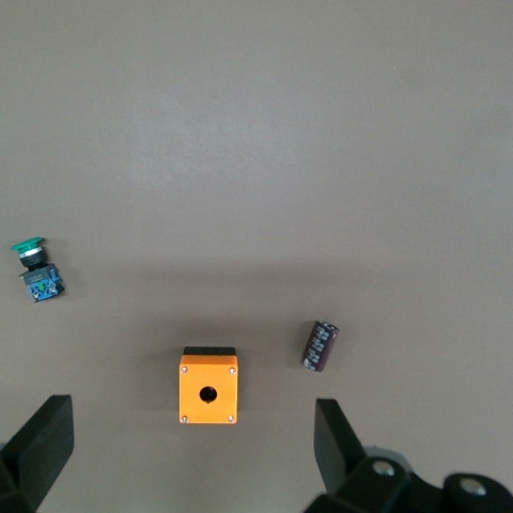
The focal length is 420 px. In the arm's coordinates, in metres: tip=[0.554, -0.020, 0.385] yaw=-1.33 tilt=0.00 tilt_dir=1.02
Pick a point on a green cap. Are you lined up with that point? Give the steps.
Green cap: pixel (28, 245)
Going straight down, the gripper lands at: (214, 269)
Error right in the picture ≈ -0.229 m
Error up in the picture ≈ 0.039 m
Picture right, in the arm's axes = (cos(yaw), sin(yaw)) = (cos(-1.33), sin(-1.33)) = (0.238, -0.971)
Picture up, in the arm's axes = (-sin(yaw), cos(yaw)) = (0.971, 0.238)
Move = error right × picture right + error up × picture up = -0.229 × (0.238, -0.971) + 0.039 × (0.971, 0.238) = (-0.017, 0.232) m
Target = tip + move = (0.554, -0.020) + (-0.017, 0.232) = (0.537, 0.212) m
Distance to move = √((-0.017)² + 0.232²) = 0.233 m
Lined up (within 0.02 m)? 0.233 ≥ 0.02, so no
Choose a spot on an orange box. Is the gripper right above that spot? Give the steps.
Orange box: pixel (208, 369)
Going straight down, the gripper lands at: (214, 269)
Error right in the picture ≈ -0.008 m
Error up in the picture ≈ -0.116 m
Picture right, in the arm's axes = (cos(yaw), sin(yaw)) = (cos(-1.33), sin(-1.33)) = (0.238, -0.971)
Picture up, in the arm's axes = (-sin(yaw), cos(yaw)) = (0.971, 0.238)
Move = error right × picture right + error up × picture up = -0.008 × (0.238, -0.971) + (-0.116) × (0.971, 0.238) = (-0.115, -0.020) m
Target = tip + move = (0.554, -0.020) + (-0.115, -0.020) = (0.439, -0.040) m
Distance to move = √((-0.115)² + (-0.020)²) = 0.117 m
Lined up (within 0.02 m)? 0.117 ≥ 0.02, so no
